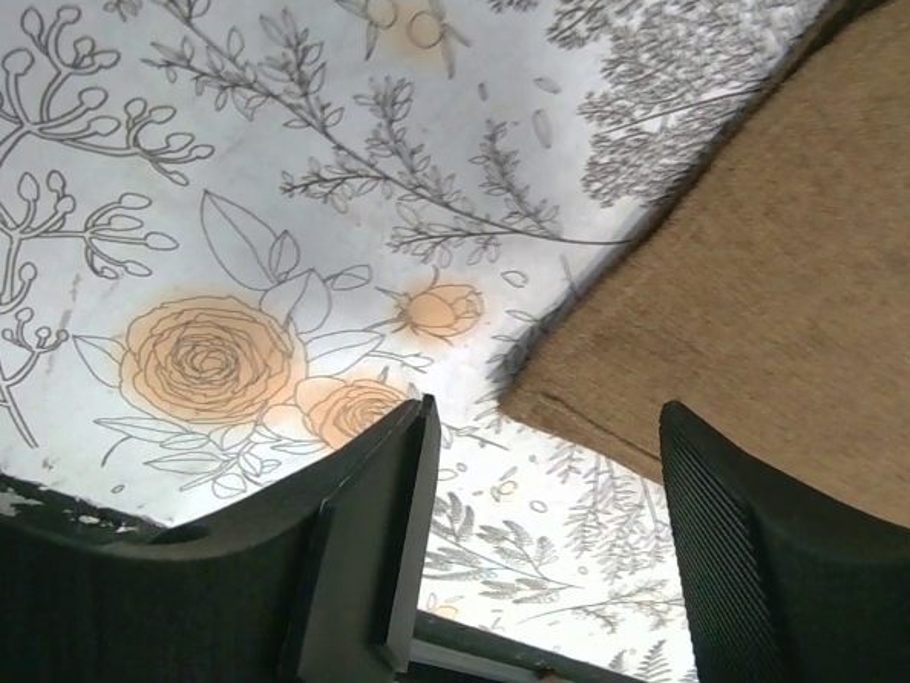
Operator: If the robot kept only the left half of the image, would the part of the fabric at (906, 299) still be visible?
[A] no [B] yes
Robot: A
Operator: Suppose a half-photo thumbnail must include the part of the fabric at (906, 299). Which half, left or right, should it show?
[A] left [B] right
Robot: B
